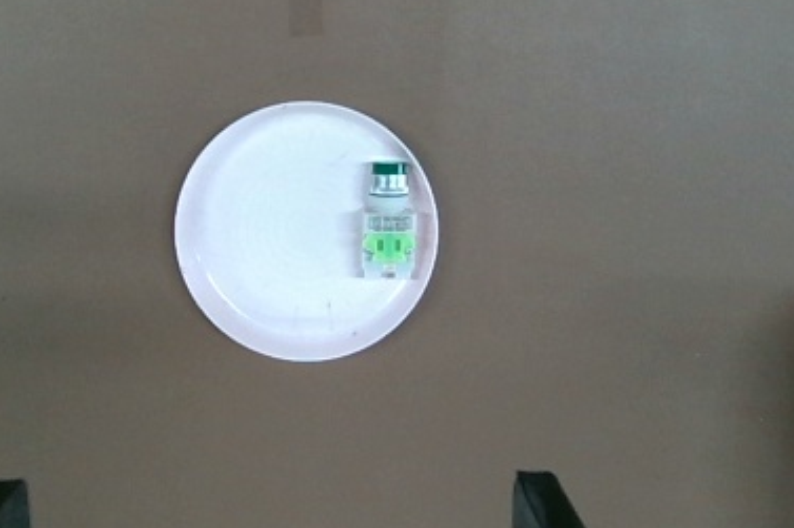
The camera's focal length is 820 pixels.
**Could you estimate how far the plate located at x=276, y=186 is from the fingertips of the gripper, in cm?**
42.3 cm.

